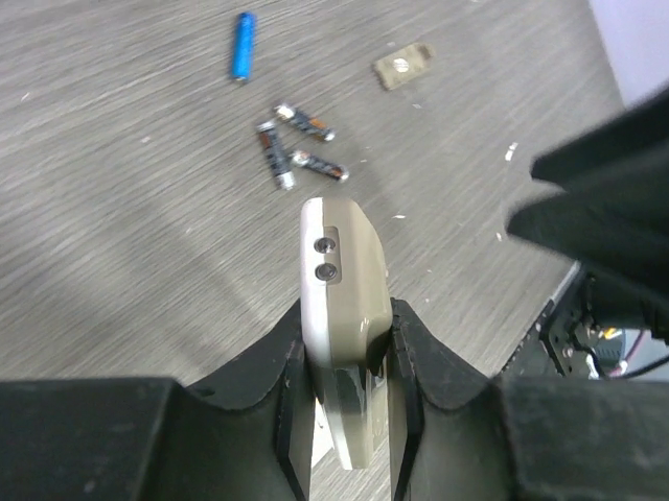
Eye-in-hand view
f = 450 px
What's the distance to the beige battery cover seen at (401,65) from the camera position? [centimetres] 35.6
At what distance from the camera does the beige remote seen at (341,262) appear? [centimetres] 10.9
how far away is the blue battery seen at (243,47) from the camera in this shot
[centimetres] 27.3
How far is the point at (389,192) from the blue battery seen at (243,47)? [centimetres] 14.2
